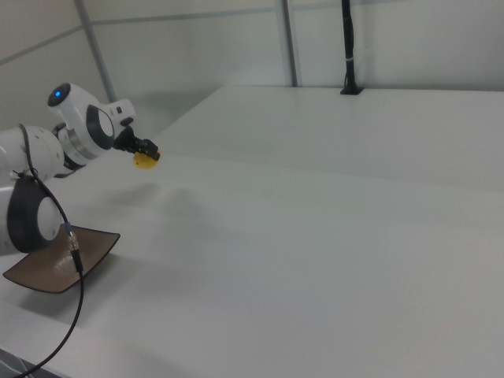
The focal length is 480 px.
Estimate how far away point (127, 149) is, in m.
1.328
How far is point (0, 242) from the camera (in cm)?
71.0
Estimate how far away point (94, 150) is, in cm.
108.2
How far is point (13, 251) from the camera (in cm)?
72.8
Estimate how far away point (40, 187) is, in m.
0.758
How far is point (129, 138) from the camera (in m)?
1.257
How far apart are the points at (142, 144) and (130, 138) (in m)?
0.036
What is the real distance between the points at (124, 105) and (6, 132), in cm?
42.7
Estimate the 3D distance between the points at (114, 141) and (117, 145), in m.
0.019
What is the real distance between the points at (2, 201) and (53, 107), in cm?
42.1
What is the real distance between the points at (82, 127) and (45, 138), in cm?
21.8
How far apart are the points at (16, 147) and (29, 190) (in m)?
0.096
